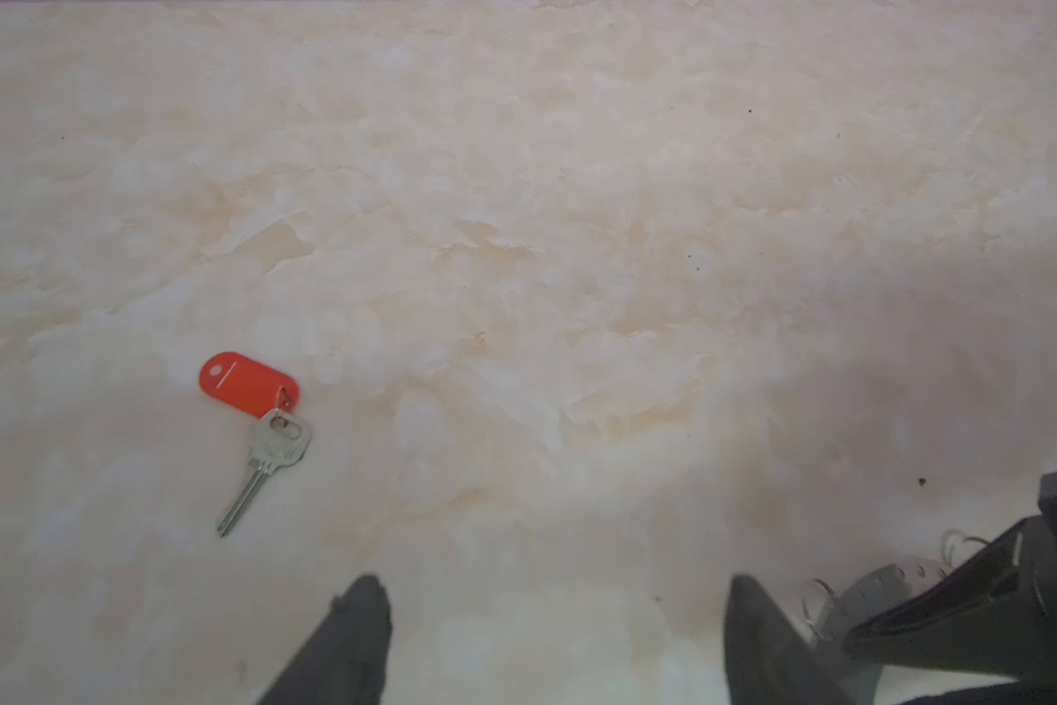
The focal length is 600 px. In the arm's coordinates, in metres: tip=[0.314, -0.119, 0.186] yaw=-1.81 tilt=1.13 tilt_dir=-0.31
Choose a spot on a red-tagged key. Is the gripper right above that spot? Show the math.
Red-tagged key: pixel (270, 462)
Spot straight below the gripper: (476, 704)
Error right in the image ≈ -0.098 m
Error up in the image ≈ 0.084 m
Image right, in the arm's axes = (cos(yaw), sin(yaw)) = (cos(-1.81), sin(-1.81)) = (-0.237, -0.972)
Image up, in the arm's axes = (-sin(yaw), cos(yaw)) = (0.972, -0.237)
Move = error right · image right + error up · image up = -0.098 · (-0.237, -0.972) + 0.084 · (0.972, -0.237) = (0.105, 0.075) m
New position = tip + move = (0.314, -0.119) + (0.105, 0.075) = (0.419, -0.044) m
Length of the move = √(0.105² + 0.075²) = 0.129 m
Lined up (within 0.02 m)? 0.129 ≥ 0.02, so no
